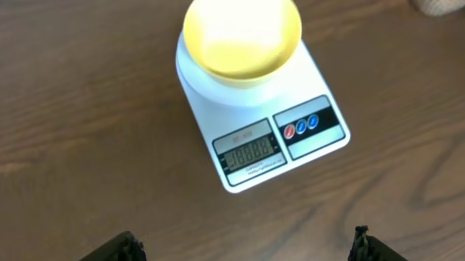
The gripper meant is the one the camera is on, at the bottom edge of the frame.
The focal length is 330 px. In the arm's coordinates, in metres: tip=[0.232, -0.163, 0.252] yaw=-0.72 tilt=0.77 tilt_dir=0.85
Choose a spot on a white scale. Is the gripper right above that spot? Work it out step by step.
White scale: at (273, 125)
Spot straight below the gripper: (247, 246)
Offset right in the picture ≈ 0.027 m
Offset up in the picture ≈ 0.129 m
Picture right, in the arm's axes = (cos(yaw), sin(yaw)) = (cos(-0.72), sin(-0.72)) = (0.752, -0.659)
Picture up, in the arm's axes = (-sin(yaw), cos(yaw)) = (0.659, 0.752)
Move = offset right · picture right + offset up · picture up = 0.027 · (0.752, -0.659) + 0.129 · (0.659, 0.752) = (0.105, 0.079) m
Target = tip + move = (0.232, -0.163) + (0.105, 0.079) = (0.337, -0.084) m
Distance to move = √(0.105² + 0.079²) = 0.131 m
Lined up (within 0.02 m)? 0.131 ≥ 0.02, so no
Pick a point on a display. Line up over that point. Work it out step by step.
Display: at (256, 149)
Spot straight below the gripper: (247, 246)
Offset right in the picture ≈ 0.008 m
Offset up in the picture ≈ 0.102 m
Picture right, in the arm's axes = (cos(yaw), sin(yaw)) = (cos(-0.72), sin(-0.72)) = (0.752, -0.659)
Picture up, in the arm's axes = (-sin(yaw), cos(yaw)) = (0.659, 0.752)
Move = offset right · picture right + offset up · picture up = 0.008 · (0.752, -0.659) + 0.102 · (0.659, 0.752) = (0.073, 0.071) m
Target = tip + move = (0.232, -0.163) + (0.073, 0.071) = (0.305, -0.092) m
Distance to move = √(0.073² + 0.071²) = 0.102 m
Lined up already (within 0.02 m)? 0.102 ≥ 0.02, so no
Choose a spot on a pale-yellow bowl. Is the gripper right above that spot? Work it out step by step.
Pale-yellow bowl: at (242, 20)
Spot straight below the gripper: (247, 246)
Offset right in the picture ≈ -0.008 m
Offset up in the picture ≈ 0.241 m
Picture right, in the arm's axes = (cos(yaw), sin(yaw)) = (cos(-0.72), sin(-0.72)) = (0.752, -0.659)
Picture up, in the arm's axes = (-sin(yaw), cos(yaw)) = (0.659, 0.752)
Move = offset right · picture right + offset up · picture up = -0.008 · (0.752, -0.659) + 0.241 · (0.659, 0.752) = (0.153, 0.187) m
Target = tip + move = (0.232, -0.163) + (0.153, 0.187) = (0.385, 0.024) m
Distance to move = √(0.153² + 0.187²) = 0.242 m
Lined up (within 0.02 m)? 0.242 ≥ 0.02, so no
